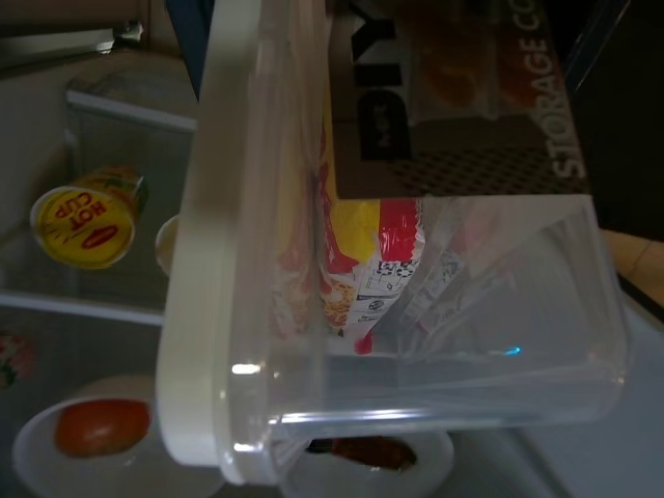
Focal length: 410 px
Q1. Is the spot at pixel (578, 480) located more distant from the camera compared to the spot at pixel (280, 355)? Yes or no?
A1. yes

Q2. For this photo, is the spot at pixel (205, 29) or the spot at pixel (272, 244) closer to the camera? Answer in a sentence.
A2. The spot at pixel (272, 244) is nearer the lens.

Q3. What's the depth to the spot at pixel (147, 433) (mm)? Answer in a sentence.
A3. The camera is 299 mm from the spot at pixel (147, 433).

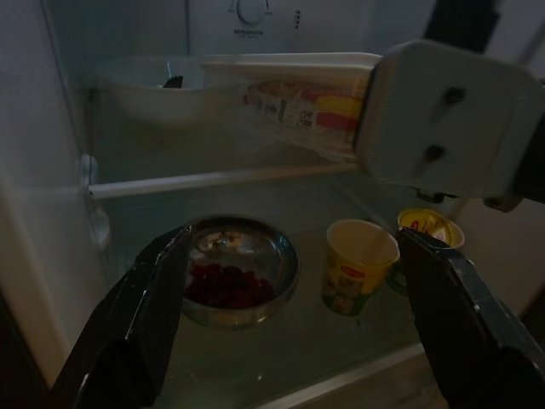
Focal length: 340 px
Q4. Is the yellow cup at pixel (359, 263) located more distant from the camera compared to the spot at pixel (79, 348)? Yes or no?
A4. yes

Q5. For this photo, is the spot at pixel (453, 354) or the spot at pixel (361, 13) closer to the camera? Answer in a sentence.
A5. The spot at pixel (453, 354) is nearer the lens.

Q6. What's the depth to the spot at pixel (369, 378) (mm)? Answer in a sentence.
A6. The camera is 360 mm from the spot at pixel (369, 378).

